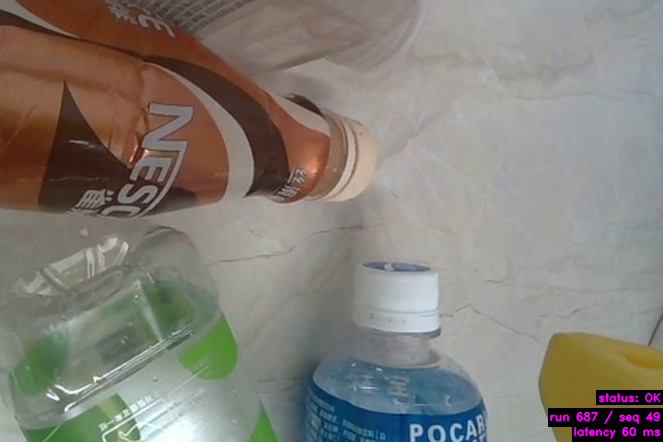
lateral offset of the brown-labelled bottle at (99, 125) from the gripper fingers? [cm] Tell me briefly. It's 3.6 cm left.
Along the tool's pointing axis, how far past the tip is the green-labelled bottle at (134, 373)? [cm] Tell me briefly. About 2.5 cm along the axis.
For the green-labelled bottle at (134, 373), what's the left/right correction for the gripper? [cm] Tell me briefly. Around 3.0 cm left.
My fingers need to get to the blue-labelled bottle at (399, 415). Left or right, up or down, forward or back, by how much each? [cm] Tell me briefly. Go 4.4 cm right, 7.8 cm down and 5.2 cm forward.
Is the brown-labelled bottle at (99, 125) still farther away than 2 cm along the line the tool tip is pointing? Yes.
